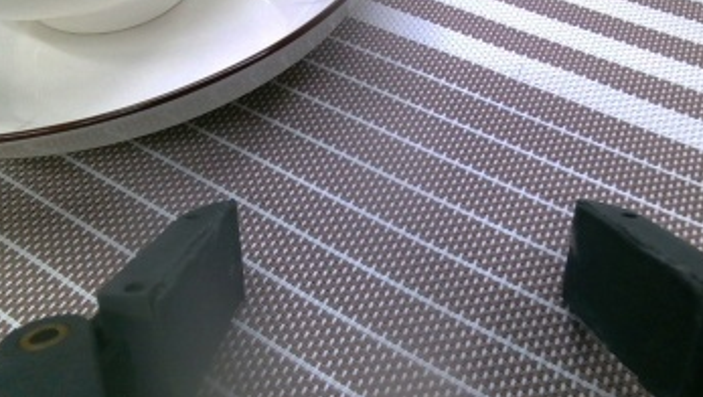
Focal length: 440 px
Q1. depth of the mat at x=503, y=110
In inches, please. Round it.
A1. 5 in

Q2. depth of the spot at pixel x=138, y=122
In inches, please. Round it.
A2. 4 in

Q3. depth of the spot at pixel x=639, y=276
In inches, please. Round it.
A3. 3 in

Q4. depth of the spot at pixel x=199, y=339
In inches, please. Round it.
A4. 3 in

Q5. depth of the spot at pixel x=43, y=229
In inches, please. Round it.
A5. 4 in

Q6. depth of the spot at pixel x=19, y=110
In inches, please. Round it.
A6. 5 in

